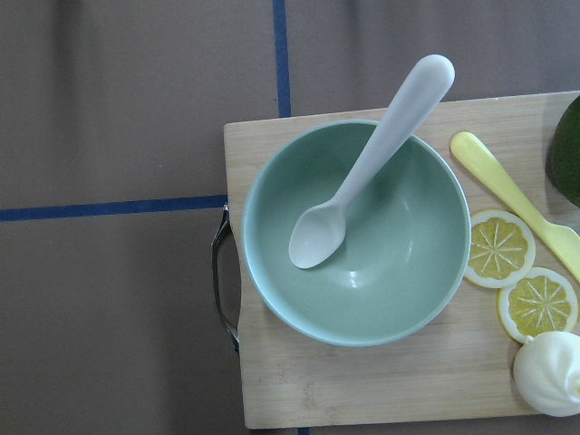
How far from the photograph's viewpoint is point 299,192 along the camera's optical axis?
296 millimetres

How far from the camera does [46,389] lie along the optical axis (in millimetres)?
350

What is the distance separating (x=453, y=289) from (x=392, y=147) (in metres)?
0.09

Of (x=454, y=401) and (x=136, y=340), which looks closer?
(x=454, y=401)

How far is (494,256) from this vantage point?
31.4 cm

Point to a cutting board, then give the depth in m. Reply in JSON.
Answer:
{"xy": [362, 381], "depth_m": 0.321}

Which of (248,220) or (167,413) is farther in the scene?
(167,413)

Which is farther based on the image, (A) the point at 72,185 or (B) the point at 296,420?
(A) the point at 72,185

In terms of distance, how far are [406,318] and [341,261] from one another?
66 millimetres

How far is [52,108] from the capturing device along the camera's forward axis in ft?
1.16

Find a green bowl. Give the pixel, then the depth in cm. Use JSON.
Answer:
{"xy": [398, 272], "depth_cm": 28.8}

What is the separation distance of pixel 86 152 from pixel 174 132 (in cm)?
7.7

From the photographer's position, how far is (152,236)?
1.138ft

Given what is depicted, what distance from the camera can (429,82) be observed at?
8.82 inches

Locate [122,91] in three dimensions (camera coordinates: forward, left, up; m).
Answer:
(0.351, 0.141, 0.104)

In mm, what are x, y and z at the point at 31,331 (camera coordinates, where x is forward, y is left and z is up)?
(351, 219, -97)

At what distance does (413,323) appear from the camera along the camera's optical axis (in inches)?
9.70

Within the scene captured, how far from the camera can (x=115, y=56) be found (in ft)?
1.16

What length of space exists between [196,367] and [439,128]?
27.1 cm
